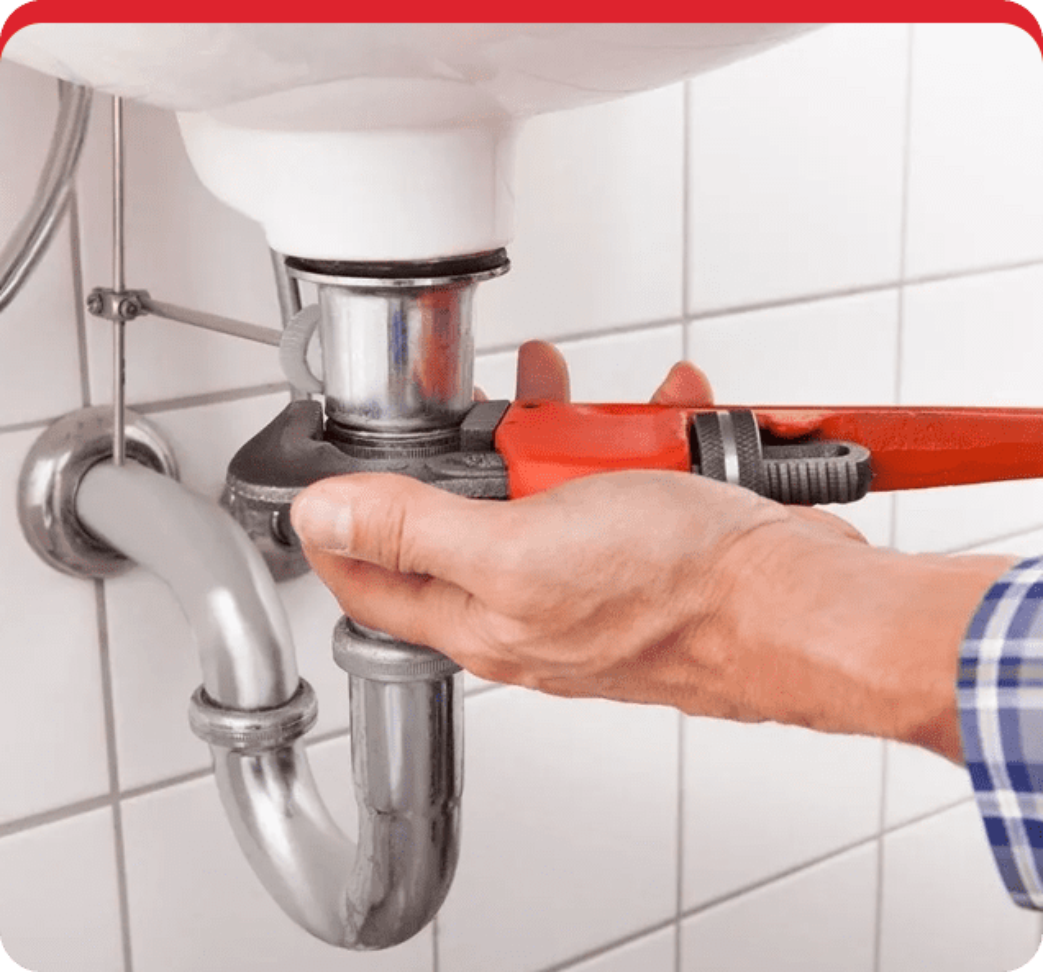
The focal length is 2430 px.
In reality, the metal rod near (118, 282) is 4 mm wide.
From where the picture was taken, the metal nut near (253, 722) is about 800 mm away.
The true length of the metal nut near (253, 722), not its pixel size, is 42 mm.
